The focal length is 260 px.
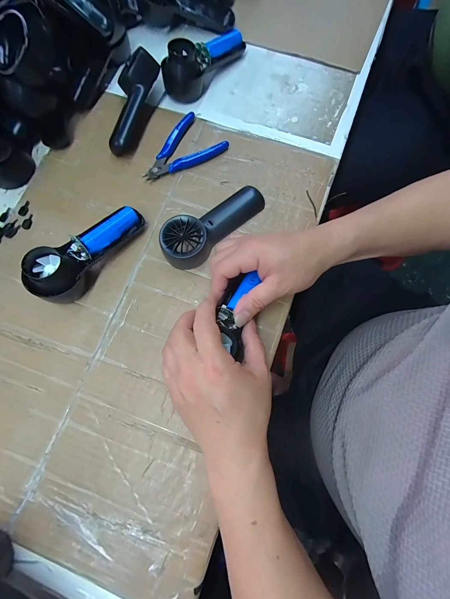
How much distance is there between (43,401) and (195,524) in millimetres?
209

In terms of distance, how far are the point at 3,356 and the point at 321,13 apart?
106.0 centimetres

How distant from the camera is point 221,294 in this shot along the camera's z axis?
0.281 meters

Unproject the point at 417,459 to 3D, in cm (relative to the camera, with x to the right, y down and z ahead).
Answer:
(16.4, 13.6, 21.9)

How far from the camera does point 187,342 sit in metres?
0.235

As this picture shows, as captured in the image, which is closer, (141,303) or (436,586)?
(436,586)

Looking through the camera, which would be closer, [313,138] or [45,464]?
[45,464]

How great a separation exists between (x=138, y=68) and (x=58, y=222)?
238 millimetres

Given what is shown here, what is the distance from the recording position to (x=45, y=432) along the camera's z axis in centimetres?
28.1

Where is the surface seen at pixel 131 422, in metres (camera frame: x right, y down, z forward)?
(-0.103, 0.135, 0.282)

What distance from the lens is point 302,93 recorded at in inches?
15.56

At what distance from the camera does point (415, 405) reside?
236 millimetres

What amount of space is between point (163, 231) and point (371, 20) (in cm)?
85.5

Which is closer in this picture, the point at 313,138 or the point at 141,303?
the point at 141,303

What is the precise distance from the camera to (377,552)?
0.227m

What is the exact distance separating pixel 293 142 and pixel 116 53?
31.1 cm

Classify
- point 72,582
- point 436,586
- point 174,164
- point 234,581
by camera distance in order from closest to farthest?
point 436,586
point 234,581
point 72,582
point 174,164

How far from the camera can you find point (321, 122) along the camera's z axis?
0.383 meters

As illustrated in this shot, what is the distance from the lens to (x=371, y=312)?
48.9cm

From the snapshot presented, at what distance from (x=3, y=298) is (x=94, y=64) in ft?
1.244

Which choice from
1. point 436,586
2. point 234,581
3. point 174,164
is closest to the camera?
point 436,586

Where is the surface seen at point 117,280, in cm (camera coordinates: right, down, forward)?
(-13.5, -2.4, 32.4)

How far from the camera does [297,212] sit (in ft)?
1.134
